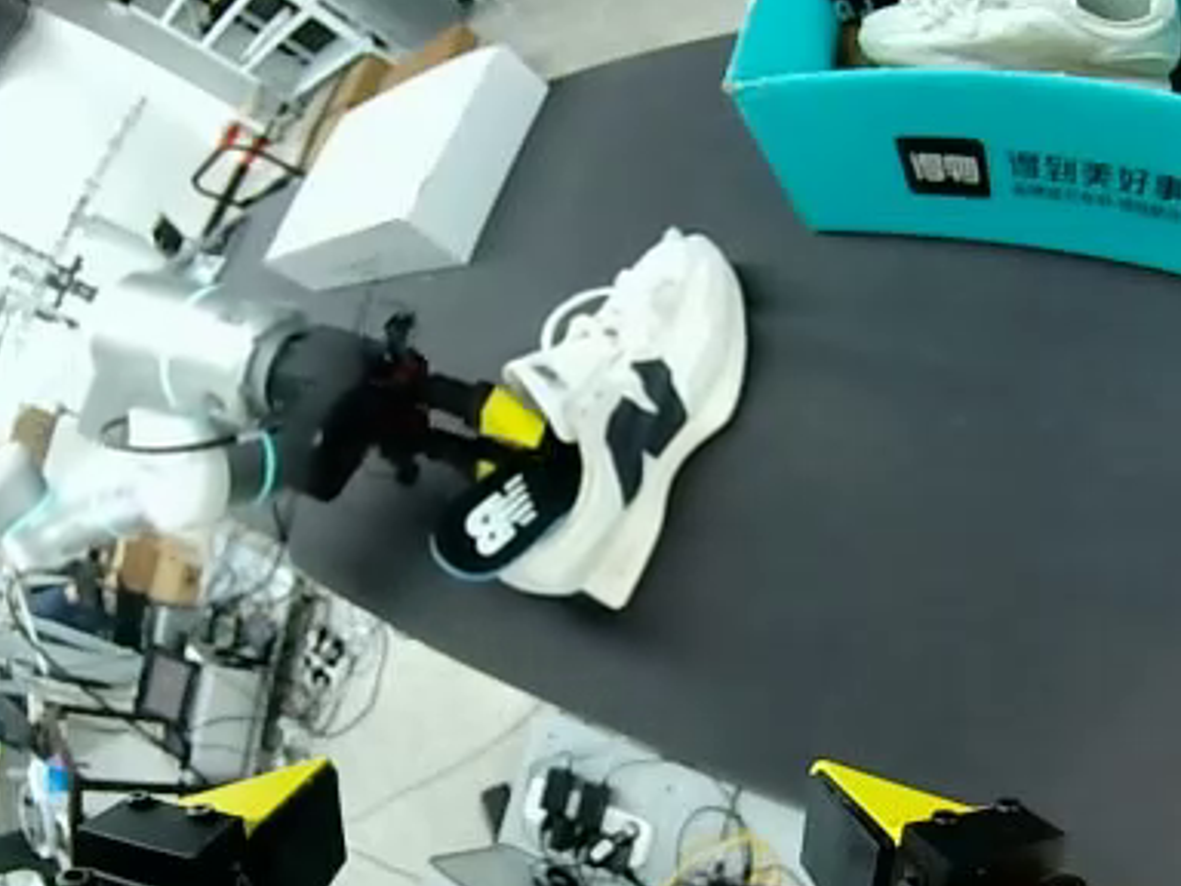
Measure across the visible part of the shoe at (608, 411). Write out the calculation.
True span: about 13.3 cm
Edges: (517, 361), (686, 455)
Span in pixels = sqrt((686 - 517)^2 + (455 - 361)^2) = 193 px
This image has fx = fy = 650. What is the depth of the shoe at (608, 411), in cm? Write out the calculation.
Depth = focal length * true span / span in pixels = 650 * 13.3 / 193 = 44.8 cm
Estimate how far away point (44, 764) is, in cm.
140.1
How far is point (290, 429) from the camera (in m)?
0.375
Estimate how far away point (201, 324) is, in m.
0.390
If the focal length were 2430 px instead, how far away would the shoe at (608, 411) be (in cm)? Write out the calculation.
Depth = focal length * true span / span in pixels = 2430 * 13.3 / 193 = 167.5 cm
